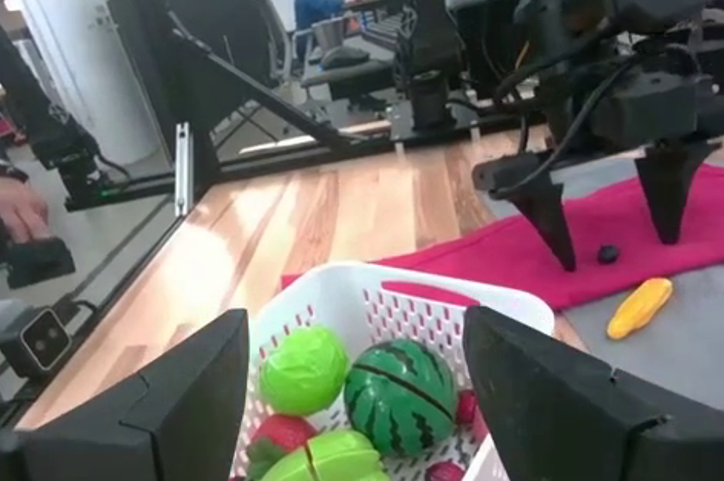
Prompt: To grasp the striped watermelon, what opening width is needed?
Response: About 60mm.

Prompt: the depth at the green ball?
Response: About 264mm.

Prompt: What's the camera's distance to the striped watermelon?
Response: About 254mm.

